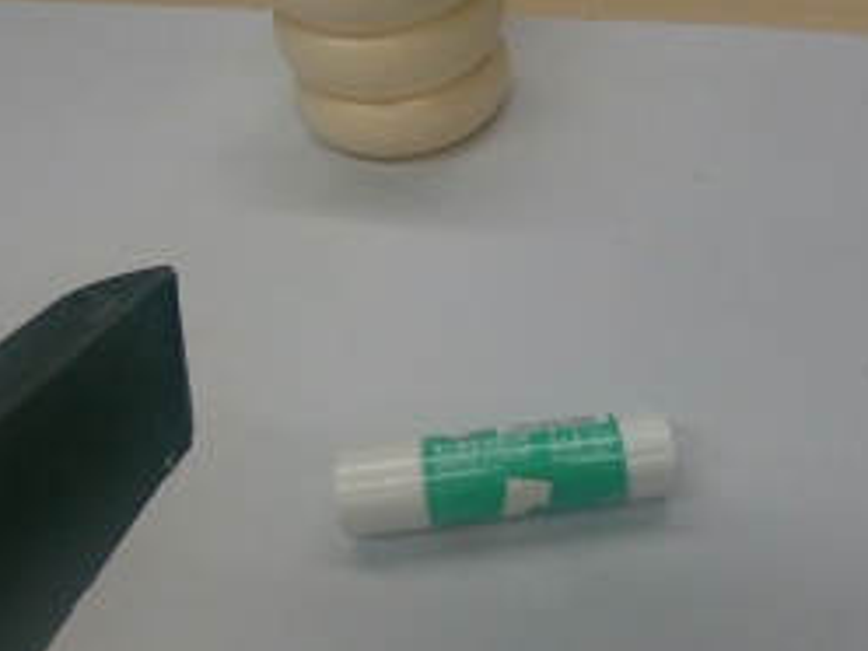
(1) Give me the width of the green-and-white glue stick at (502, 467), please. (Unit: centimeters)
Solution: Close to 2.5 centimetres.
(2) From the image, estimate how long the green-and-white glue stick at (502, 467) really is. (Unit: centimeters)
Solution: That's around 9.6 centimetres.
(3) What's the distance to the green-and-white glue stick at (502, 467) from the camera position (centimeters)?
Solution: Around 21.1 centimetres.
